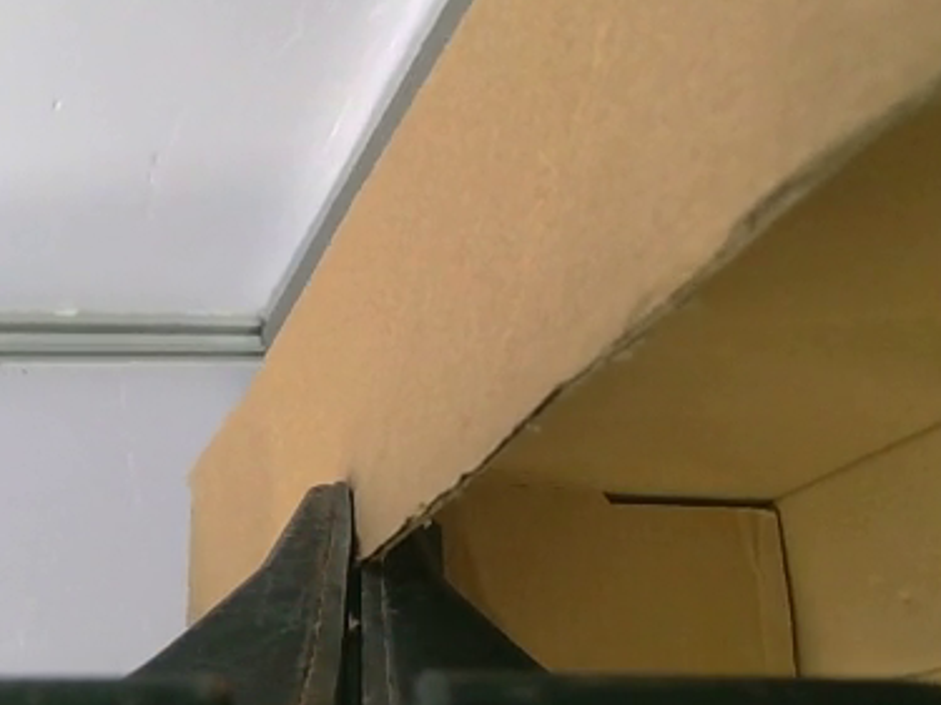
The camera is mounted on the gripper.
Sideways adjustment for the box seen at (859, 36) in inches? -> right: 1.5
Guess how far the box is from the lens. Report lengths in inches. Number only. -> 2.7
